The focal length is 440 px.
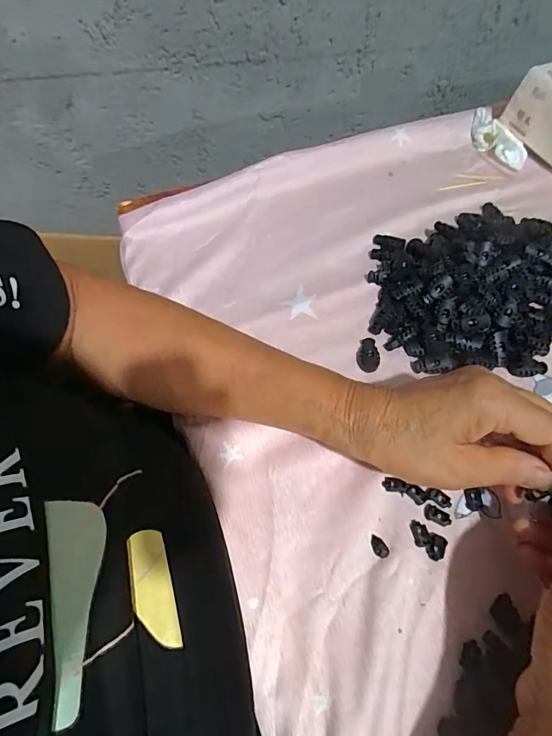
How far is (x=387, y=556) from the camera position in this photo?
28.6 centimetres

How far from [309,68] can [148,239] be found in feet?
1.652

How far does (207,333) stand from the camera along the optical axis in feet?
0.992

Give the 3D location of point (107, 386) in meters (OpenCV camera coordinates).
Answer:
(-0.117, 0.013, 0.304)

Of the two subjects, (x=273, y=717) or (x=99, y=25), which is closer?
(x=273, y=717)

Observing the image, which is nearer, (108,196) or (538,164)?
(538,164)

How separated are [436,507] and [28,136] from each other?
2.640ft

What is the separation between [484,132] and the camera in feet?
1.641

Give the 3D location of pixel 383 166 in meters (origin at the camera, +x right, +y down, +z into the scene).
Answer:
(0.119, -0.222, 0.483)

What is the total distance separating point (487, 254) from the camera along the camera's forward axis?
1.289 ft

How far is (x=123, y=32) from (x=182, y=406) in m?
0.609

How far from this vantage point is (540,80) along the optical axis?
0.465m

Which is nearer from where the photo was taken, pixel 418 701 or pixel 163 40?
pixel 418 701

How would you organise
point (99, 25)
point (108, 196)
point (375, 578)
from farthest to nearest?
point (108, 196), point (99, 25), point (375, 578)

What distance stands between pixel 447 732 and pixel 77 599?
215 millimetres

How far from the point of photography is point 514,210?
0.462 m

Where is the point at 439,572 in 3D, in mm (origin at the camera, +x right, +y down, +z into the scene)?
(107, 133, 286)

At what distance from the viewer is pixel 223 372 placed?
11.42 inches

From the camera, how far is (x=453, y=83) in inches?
31.28

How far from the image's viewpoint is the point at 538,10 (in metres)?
0.722

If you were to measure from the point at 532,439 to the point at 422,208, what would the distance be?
293 millimetres

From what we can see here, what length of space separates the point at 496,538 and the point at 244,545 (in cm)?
17.1

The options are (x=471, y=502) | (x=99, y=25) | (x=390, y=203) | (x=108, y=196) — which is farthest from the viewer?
(x=108, y=196)
